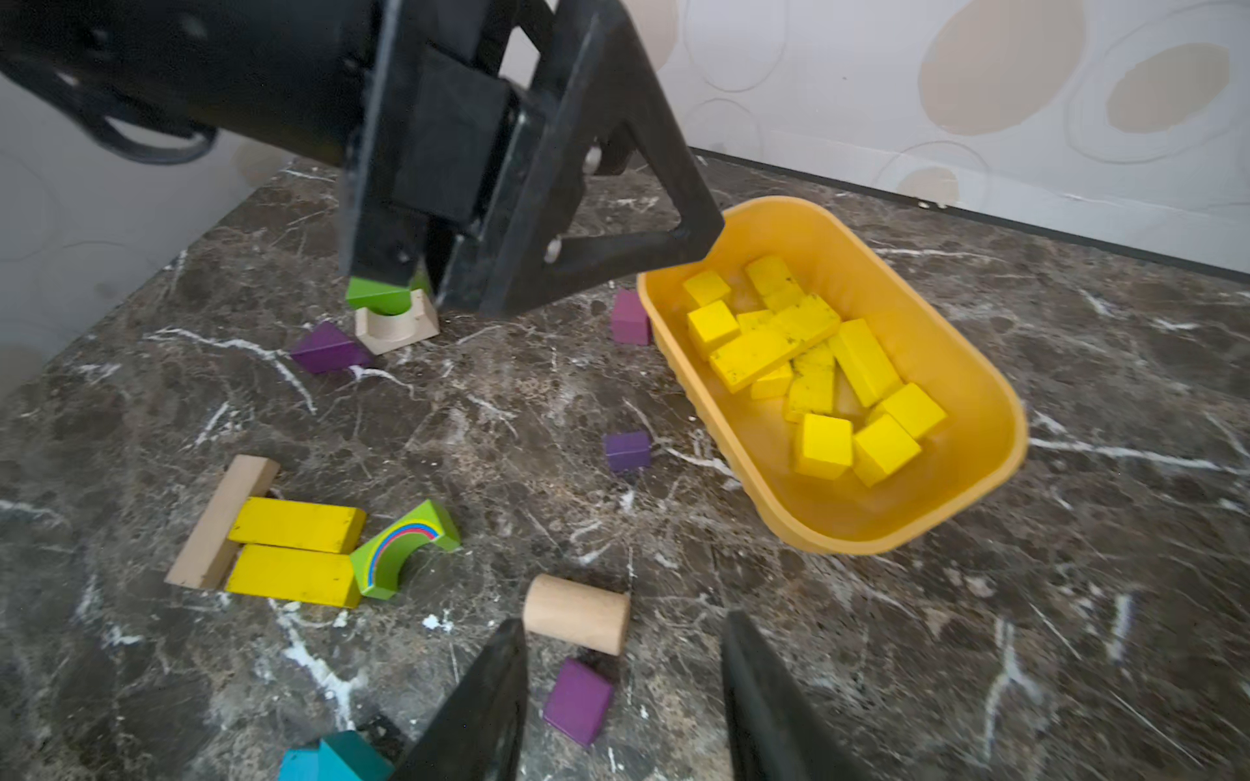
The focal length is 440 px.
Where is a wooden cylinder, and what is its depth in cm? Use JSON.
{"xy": [576, 612], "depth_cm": 25.5}
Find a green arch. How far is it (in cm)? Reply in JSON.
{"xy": [406, 547], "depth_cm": 29.9}
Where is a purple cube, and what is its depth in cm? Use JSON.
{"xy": [579, 699], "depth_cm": 23.4}
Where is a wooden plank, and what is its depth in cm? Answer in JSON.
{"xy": [220, 525], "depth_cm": 31.8}
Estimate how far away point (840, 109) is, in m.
0.437
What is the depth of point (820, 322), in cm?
30.8
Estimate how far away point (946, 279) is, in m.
0.380
